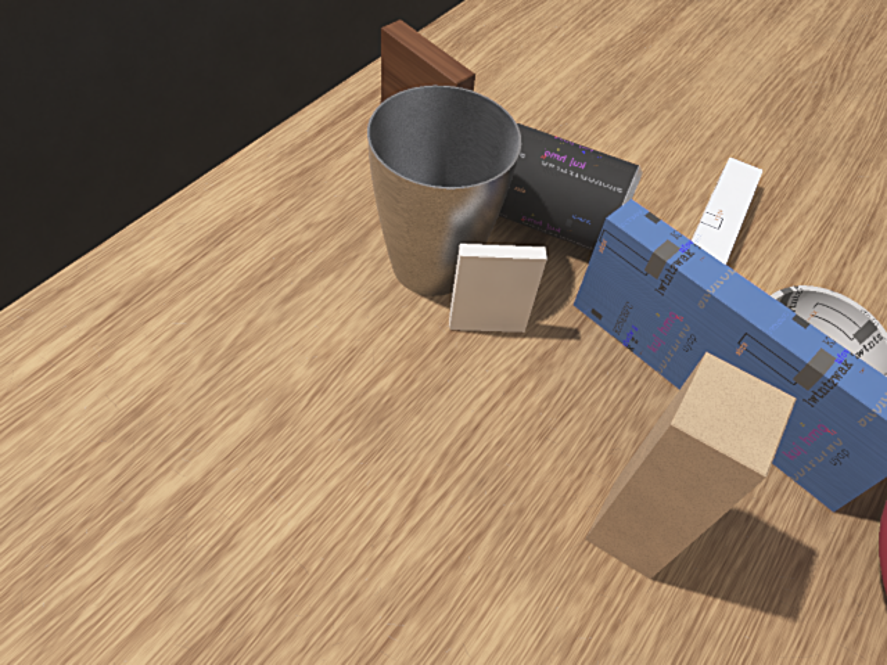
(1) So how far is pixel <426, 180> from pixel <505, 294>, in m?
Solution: Around 0.12 meters
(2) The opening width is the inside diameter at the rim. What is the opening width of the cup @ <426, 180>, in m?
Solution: Around 0.10 meters
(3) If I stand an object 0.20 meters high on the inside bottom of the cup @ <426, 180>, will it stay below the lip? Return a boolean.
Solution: False
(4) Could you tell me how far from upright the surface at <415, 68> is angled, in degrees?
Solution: Around 0 deg
